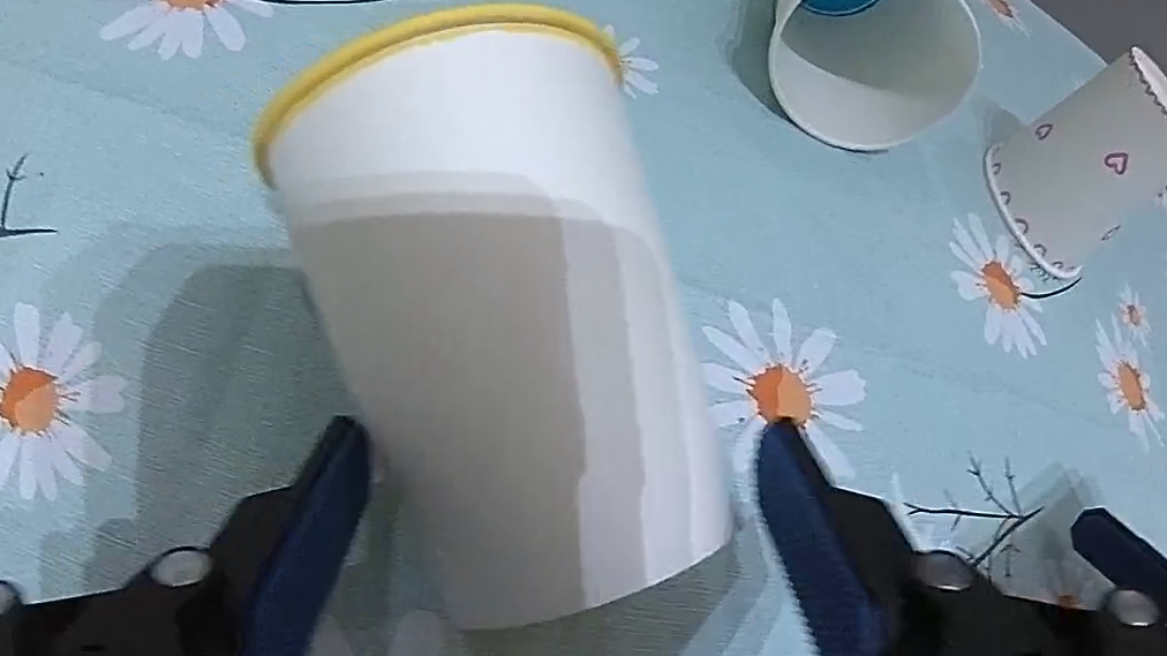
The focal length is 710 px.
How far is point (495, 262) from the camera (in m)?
0.098
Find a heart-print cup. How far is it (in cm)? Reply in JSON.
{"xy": [1108, 150], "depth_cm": 21.8}
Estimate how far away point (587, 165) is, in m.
0.105
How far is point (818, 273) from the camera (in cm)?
20.5
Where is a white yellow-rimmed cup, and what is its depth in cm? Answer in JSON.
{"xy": [454, 171], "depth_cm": 9.8}
